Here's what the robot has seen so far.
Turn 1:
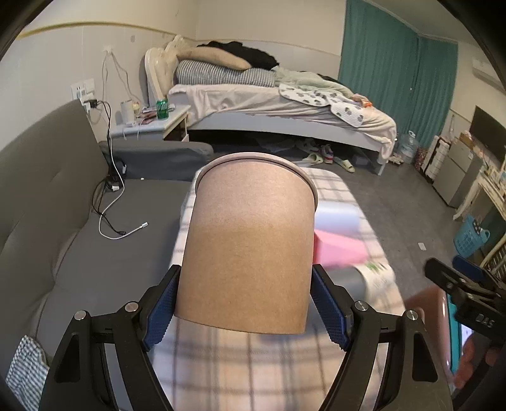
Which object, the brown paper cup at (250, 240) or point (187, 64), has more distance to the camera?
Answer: Point (187, 64)
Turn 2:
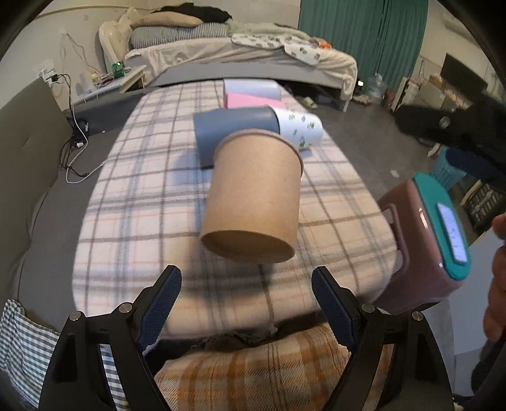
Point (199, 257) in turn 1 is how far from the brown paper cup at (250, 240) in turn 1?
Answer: Approx. 2.5 centimeters
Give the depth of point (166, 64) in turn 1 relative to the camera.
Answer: Approx. 112.3 centimeters
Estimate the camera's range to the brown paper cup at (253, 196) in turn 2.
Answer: Approx. 12.5 centimeters
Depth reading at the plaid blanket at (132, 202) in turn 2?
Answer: Approx. 21.1 centimeters
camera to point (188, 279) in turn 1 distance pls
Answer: Approx. 8.7 centimeters
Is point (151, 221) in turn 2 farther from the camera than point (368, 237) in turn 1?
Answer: No
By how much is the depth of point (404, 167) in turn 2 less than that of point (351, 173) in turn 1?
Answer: 38.7 centimeters
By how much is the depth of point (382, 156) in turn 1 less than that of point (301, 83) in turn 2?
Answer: 25.1 centimeters
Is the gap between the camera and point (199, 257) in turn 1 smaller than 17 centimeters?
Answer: Yes
